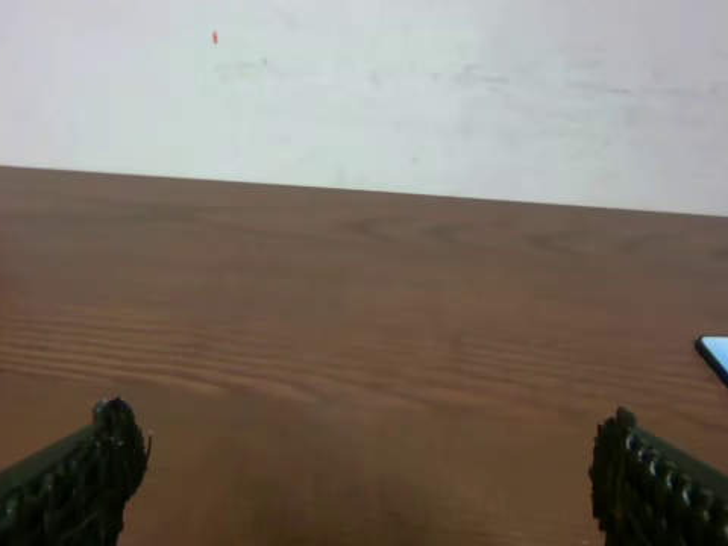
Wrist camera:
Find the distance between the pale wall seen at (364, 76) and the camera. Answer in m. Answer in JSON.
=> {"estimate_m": 0.553}
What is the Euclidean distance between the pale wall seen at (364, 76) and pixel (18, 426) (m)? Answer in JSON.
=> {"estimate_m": 0.456}
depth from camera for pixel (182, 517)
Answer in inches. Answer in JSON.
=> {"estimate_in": 9.9}
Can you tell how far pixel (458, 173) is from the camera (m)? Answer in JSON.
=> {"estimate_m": 0.608}
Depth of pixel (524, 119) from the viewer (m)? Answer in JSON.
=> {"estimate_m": 0.569}
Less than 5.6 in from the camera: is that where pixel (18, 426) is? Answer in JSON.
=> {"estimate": false}
